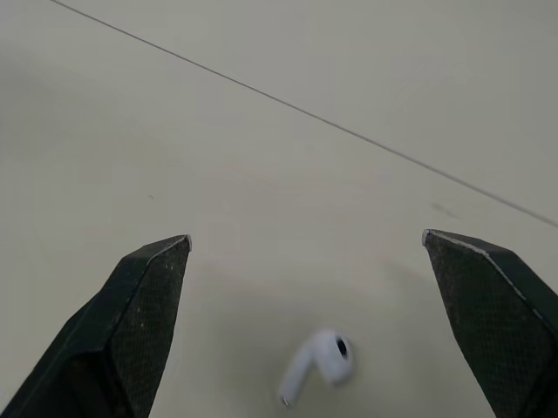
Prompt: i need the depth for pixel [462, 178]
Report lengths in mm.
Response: 185 millimetres.

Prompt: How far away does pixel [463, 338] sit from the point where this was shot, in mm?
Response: Roughly 80 millimetres.

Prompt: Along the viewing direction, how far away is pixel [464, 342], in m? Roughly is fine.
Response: About 0.08 metres.

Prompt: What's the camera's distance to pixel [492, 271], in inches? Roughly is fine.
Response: It's roughly 3 inches from the lens.

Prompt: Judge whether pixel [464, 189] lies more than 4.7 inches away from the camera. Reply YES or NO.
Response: YES

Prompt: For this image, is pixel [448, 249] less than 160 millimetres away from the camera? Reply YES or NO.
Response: YES

